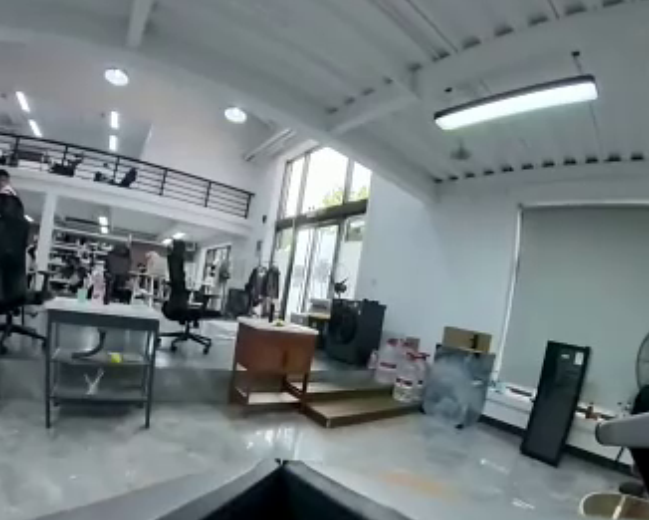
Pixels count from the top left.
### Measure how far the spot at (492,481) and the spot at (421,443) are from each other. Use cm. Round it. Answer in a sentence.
Measured in 3D, the distance from the spot at (492,481) to the spot at (421,443) is 67 centimeters.

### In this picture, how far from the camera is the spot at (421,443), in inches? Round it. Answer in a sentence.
The range from the camera to the spot at (421,443) is 88 inches.

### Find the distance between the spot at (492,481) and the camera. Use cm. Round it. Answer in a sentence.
The spot at (492,481) lies at roughly 170 centimeters from the camera.

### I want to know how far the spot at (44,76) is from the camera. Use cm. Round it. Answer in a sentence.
Looking through the camera, the spot at (44,76) is about 439 centimeters away.

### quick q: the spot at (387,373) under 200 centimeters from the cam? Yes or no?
No

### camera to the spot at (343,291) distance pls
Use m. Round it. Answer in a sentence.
In camera coordinates, the spot at (343,291) has a depth of 5.08 meters.

